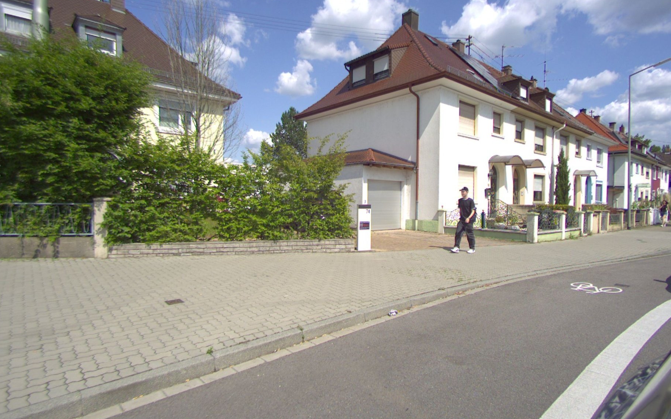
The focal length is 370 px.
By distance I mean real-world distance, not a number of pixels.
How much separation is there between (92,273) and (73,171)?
8.27 feet

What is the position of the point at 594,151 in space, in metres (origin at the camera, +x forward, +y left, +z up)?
(28.67, -20.23, 4.35)

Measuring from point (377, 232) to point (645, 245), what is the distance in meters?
9.05

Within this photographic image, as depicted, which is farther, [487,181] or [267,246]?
[487,181]

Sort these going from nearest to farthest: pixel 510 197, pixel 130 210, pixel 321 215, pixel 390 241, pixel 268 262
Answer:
pixel 268 262 → pixel 130 210 → pixel 321 215 → pixel 390 241 → pixel 510 197

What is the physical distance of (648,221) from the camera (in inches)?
915

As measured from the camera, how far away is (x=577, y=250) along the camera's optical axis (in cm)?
1119

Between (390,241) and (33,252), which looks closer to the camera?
(33,252)

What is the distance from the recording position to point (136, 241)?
8.16 metres

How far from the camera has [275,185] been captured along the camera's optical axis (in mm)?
8849

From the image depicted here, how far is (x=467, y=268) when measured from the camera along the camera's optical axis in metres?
7.83

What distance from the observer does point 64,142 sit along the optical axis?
24.2 ft

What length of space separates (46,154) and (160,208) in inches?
89.1

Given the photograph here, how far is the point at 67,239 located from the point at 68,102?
8.99ft

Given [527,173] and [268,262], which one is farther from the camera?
[527,173]

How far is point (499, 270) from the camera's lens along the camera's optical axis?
7.93 metres

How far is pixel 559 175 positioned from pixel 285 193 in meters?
20.6

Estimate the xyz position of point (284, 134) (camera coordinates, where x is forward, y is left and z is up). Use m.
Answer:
(66.23, 9.24, 13.15)

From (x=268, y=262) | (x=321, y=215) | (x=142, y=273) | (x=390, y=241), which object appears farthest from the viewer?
(x=390, y=241)

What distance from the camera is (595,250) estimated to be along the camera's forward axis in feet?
36.4

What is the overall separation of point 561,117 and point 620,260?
54.2 ft

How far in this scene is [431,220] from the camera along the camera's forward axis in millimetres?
15655

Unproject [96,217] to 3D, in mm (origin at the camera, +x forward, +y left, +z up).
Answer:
(7734, 5038, -161)
